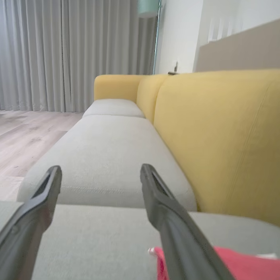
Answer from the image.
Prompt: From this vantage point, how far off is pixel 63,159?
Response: 0.66 m

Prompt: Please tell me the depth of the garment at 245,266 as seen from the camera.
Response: 0.24 m

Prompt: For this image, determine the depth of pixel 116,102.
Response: 2.25 m

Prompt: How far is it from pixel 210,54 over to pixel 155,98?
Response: 0.46 m

